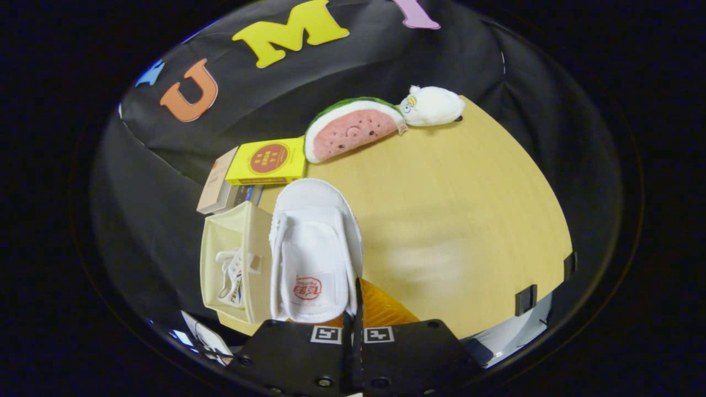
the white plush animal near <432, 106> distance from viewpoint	39 cm
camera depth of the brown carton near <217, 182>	47 cm
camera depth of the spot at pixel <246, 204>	29 cm
